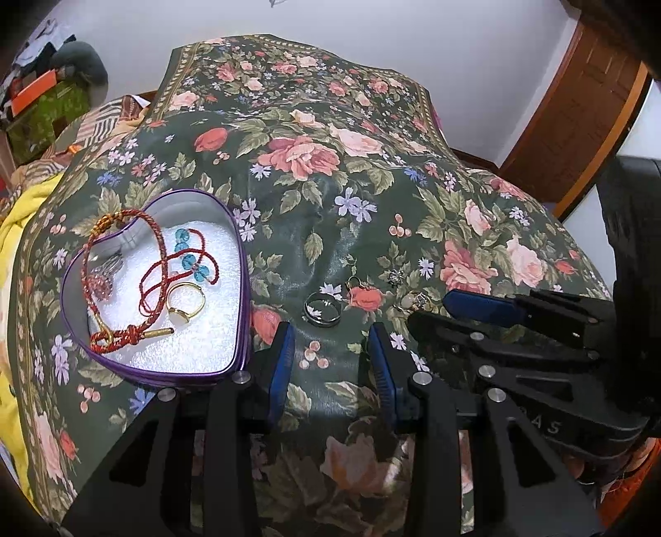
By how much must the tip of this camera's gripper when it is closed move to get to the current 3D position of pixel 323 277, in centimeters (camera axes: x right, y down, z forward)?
(-0.4, -2.8, 2.2)

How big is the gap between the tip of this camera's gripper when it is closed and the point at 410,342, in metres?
0.049

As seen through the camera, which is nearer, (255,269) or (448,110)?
(255,269)

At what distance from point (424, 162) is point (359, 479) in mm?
270

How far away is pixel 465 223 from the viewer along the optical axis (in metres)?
0.204

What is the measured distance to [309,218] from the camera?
16.1cm

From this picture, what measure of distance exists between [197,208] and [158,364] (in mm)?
79

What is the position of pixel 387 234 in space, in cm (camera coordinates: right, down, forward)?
(3.8, -2.2, 17.1)

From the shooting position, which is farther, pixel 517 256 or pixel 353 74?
pixel 353 74

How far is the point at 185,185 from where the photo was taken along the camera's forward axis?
156 mm

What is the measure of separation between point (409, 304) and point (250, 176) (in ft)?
0.451

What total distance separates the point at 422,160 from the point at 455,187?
50mm

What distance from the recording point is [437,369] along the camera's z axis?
13.0 centimetres

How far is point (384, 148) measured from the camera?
232mm

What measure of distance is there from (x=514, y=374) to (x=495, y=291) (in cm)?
12.8

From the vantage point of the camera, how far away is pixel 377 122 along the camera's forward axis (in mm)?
512

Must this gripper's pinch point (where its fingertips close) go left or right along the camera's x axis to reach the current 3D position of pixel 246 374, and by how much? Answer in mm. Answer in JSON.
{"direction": "left", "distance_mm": 28}

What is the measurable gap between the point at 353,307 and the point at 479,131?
2156 millimetres

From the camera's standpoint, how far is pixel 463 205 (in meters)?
0.211

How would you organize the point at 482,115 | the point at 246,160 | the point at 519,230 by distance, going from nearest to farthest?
the point at 246,160
the point at 519,230
the point at 482,115

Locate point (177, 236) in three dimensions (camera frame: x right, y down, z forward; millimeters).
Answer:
(-77, -15, 110)

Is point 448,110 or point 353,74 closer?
point 353,74

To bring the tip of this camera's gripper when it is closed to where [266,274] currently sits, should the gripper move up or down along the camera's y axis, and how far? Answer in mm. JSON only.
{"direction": "up", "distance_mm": 30}

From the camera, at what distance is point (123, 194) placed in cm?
14.1

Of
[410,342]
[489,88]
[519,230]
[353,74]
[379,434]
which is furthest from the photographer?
[489,88]

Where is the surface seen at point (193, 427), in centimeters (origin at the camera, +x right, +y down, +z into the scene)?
(-4.5, 5.2, 6.1)

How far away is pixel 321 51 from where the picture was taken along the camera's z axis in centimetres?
52.6
